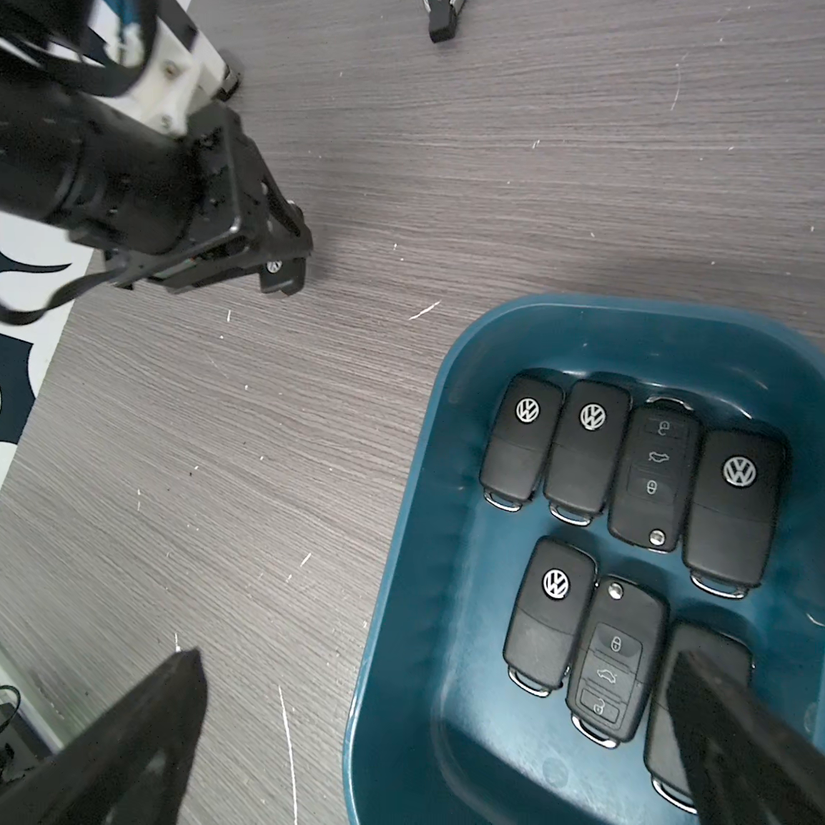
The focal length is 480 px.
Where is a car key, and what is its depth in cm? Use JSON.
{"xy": [555, 588], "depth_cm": 23.3}
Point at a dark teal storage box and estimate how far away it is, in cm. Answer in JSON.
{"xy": [460, 748], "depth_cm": 25.3}
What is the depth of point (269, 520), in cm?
34.9
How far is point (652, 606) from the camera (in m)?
0.21
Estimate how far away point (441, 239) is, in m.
0.34
